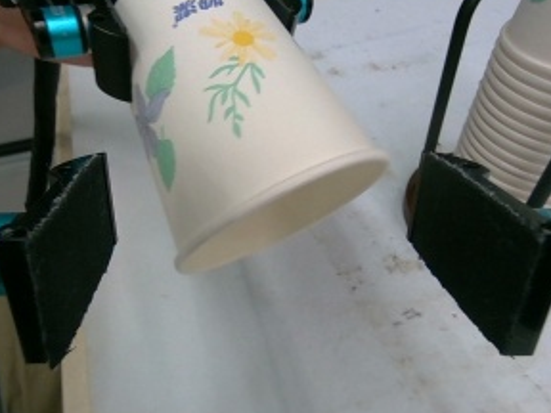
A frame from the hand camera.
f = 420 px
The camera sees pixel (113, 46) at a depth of 0.116 m.
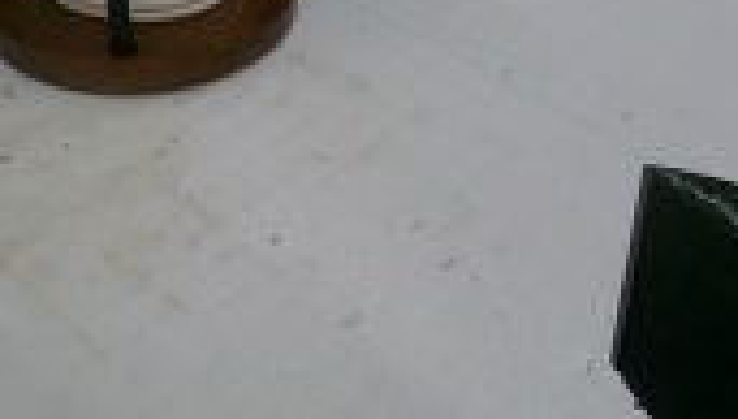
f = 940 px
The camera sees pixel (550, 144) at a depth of 0.283 m.
